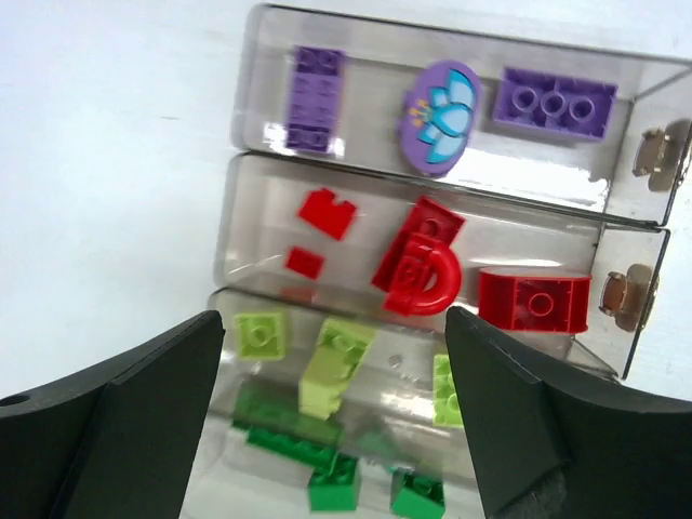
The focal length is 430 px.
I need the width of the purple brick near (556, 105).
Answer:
3.3 centimetres
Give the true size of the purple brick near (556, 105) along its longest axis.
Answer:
6.3 centimetres
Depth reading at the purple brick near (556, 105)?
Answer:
24.6 centimetres
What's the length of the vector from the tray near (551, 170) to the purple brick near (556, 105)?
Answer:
4.1 centimetres
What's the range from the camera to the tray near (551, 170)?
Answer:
26.9 centimetres
